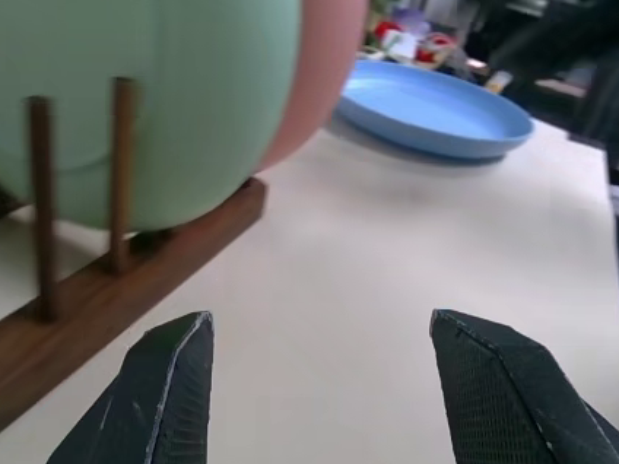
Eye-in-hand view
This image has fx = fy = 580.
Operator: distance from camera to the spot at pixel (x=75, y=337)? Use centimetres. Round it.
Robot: The depth is 21 centimetres.
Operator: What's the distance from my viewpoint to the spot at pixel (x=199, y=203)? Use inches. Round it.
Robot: 10 inches, roughly.
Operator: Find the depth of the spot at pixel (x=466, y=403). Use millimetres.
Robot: It's about 89 millimetres away.
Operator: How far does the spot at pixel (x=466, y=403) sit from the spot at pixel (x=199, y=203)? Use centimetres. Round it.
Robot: 18 centimetres or so.
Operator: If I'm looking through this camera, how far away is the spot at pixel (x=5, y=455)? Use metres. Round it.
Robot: Maybe 0.17 metres.
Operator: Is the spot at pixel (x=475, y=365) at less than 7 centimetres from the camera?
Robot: No.
